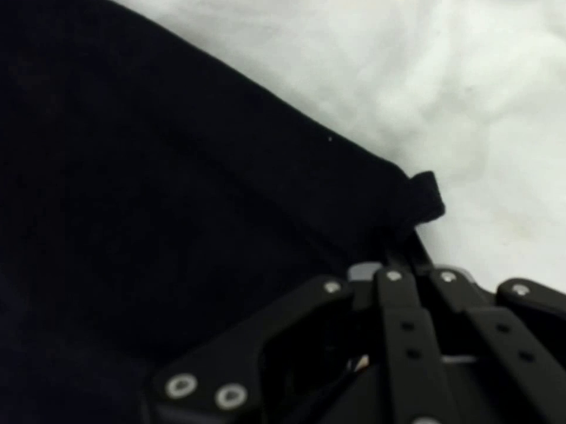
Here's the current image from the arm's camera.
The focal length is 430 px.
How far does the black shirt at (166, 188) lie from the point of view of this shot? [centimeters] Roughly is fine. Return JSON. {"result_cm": 20}
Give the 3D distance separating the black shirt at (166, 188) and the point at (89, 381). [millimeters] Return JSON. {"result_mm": 109}
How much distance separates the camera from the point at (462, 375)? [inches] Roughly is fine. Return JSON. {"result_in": 3}
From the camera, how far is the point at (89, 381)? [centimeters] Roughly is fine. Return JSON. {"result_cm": 23}
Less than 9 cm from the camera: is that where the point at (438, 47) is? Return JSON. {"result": false}
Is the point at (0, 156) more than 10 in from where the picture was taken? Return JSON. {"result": false}
